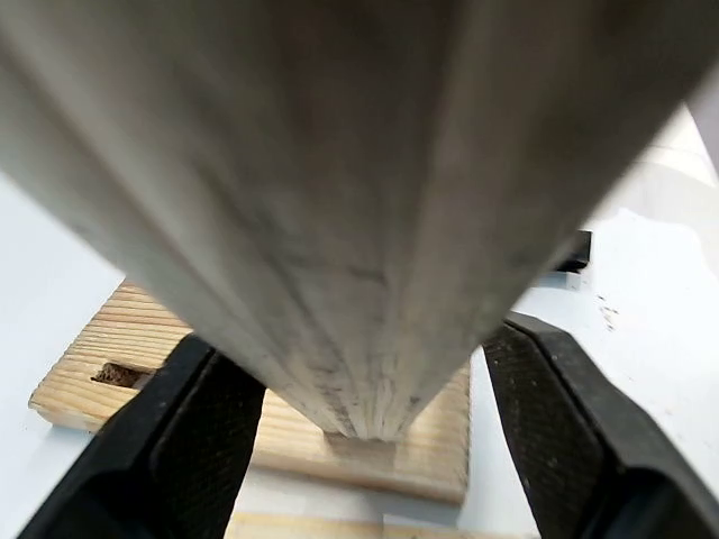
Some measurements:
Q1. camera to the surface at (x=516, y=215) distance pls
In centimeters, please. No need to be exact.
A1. roughly 4 cm

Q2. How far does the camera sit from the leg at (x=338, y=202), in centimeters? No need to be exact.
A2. roughly 4 cm

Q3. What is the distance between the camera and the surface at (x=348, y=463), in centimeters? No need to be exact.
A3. roughly 15 cm

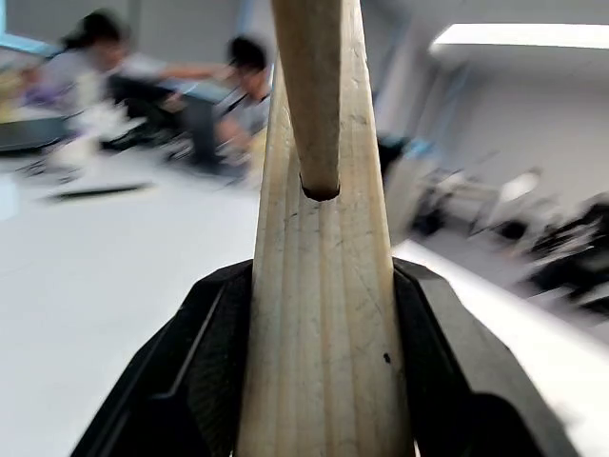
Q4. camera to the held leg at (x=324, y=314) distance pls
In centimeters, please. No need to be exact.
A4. roughly 8 cm

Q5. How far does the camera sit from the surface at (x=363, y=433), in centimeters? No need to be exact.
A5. roughly 7 cm

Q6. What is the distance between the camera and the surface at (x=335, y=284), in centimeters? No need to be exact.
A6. roughly 8 cm

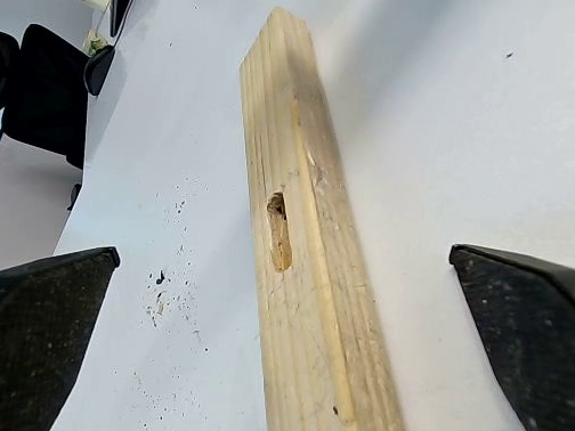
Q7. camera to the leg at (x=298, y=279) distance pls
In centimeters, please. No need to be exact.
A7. roughly 10 cm

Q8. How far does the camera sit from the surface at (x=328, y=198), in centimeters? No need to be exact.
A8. roughly 11 cm

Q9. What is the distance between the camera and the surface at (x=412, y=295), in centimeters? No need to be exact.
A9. roughly 10 cm

